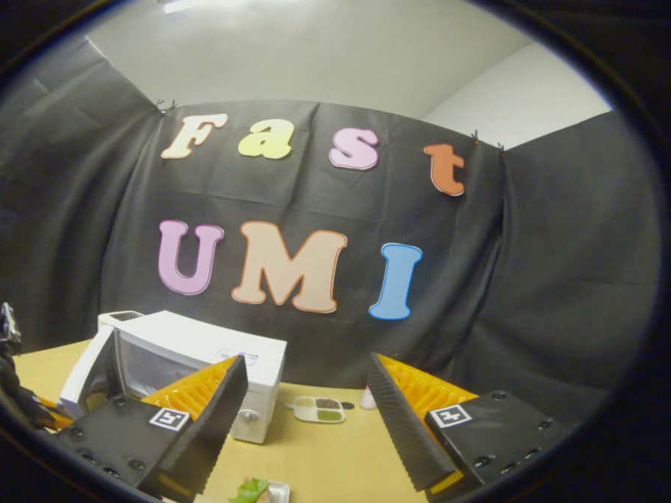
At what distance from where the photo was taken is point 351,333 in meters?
0.773

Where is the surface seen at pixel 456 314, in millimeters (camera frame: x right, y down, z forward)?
(471, 267, 805)

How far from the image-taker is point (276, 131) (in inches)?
33.63

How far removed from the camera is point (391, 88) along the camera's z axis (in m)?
1.678

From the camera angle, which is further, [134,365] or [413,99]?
[413,99]

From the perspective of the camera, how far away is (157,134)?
2.589 ft

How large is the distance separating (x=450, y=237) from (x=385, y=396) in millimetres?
852

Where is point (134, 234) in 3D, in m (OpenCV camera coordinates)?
(-0.806, -0.086, 0.710)

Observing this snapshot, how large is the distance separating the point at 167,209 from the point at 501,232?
135.4 centimetres

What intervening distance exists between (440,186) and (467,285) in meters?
0.442

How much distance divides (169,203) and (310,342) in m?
0.804

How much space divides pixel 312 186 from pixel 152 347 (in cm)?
74.4

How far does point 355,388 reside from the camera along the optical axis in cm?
76.2

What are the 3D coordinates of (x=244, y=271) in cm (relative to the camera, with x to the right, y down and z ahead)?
(-30.6, 7.7, 76.6)

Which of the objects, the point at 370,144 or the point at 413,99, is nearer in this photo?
the point at 370,144

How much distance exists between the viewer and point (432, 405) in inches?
3.15

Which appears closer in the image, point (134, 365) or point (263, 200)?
point (134, 365)

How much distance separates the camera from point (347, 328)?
774 millimetres

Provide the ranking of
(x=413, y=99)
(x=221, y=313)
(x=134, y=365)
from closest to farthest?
(x=134, y=365)
(x=221, y=313)
(x=413, y=99)

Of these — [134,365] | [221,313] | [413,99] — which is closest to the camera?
[134,365]

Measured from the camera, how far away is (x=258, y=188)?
80.7cm

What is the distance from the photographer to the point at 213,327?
61.8 centimetres

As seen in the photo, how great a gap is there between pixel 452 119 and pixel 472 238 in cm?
149.9
